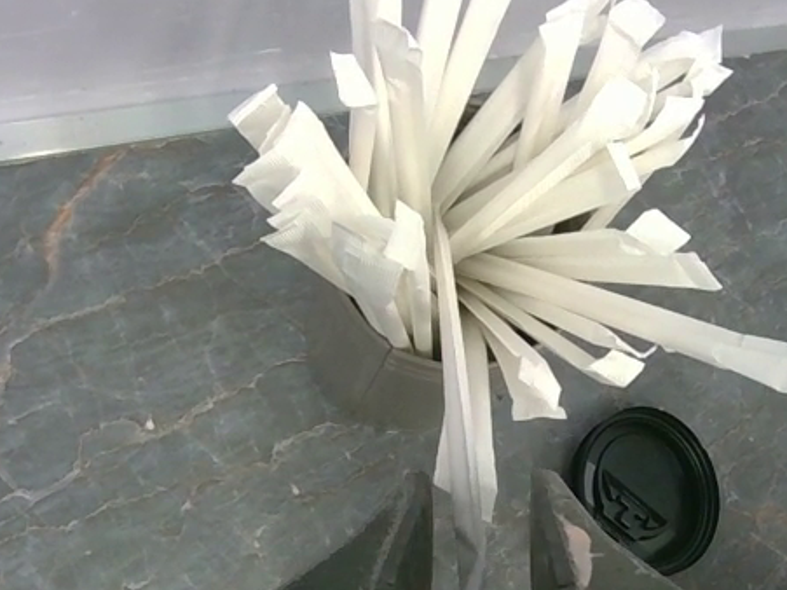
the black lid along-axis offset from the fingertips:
15.4 cm
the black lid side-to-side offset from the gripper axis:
right: 9.1 cm
